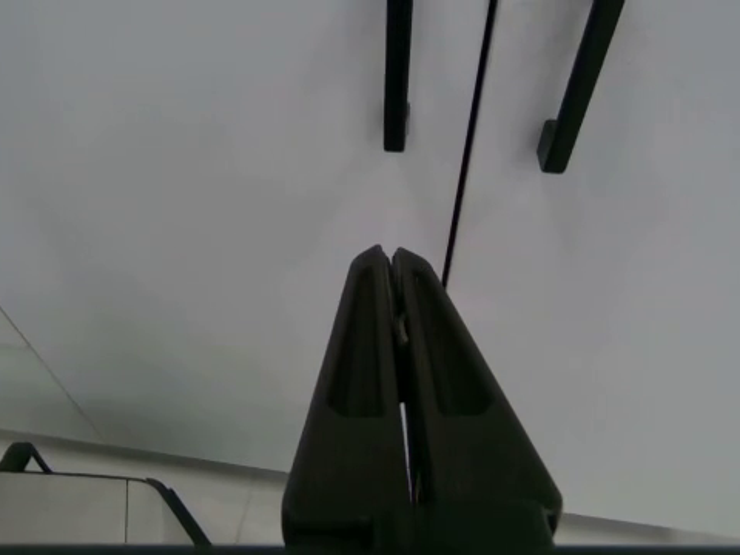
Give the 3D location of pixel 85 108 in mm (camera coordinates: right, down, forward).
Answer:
(-145, -86, 248)

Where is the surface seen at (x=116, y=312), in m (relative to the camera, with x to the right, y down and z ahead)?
(-0.202, 0.028, 0.390)

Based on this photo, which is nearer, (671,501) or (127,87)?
(127,87)

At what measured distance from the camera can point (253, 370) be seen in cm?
42.7

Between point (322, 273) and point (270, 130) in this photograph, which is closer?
point (270, 130)

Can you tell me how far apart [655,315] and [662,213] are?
0.083m

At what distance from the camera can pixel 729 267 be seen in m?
0.270

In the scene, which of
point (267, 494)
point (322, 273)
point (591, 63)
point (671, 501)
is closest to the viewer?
point (591, 63)

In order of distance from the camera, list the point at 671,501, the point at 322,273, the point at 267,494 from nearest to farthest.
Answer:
the point at 322,273 → the point at 671,501 → the point at 267,494

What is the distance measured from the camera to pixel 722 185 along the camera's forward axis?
0.770ft

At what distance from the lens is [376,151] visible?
24.5 centimetres

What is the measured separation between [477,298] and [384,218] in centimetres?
8.5

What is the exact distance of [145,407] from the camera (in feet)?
1.719

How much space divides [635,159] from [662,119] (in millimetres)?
21

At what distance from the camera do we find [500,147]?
0.772 feet

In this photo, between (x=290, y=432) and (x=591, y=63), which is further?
(x=290, y=432)

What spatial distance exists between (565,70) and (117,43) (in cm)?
19.5

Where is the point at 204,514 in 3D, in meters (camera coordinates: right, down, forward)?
(-0.224, 0.321, 0.665)

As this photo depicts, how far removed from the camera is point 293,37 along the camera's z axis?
8.19 inches

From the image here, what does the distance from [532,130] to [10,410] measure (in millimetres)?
671

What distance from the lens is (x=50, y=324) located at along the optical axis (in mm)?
420

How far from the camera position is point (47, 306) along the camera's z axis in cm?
39.7

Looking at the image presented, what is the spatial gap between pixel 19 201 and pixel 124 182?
84mm
